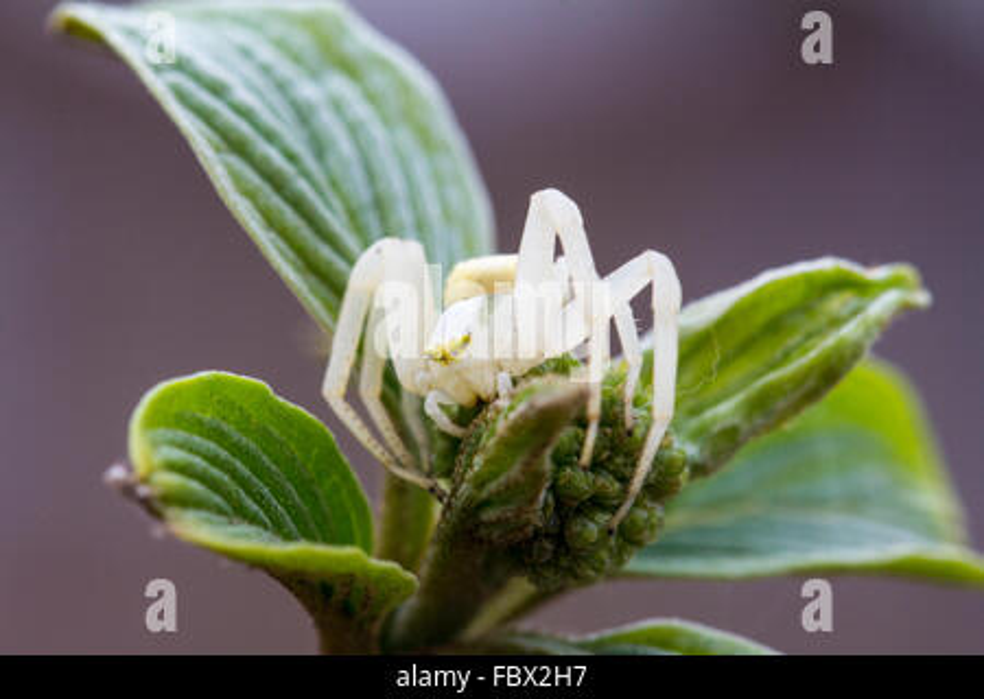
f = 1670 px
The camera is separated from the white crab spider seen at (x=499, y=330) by 7.8 cm.
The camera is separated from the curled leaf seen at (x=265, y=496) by 6.8 cm.
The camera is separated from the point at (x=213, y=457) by 6.5 cm.
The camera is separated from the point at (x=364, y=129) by 8.5 cm.
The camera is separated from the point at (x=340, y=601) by 6.9 cm.
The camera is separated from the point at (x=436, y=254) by 8.5 cm.
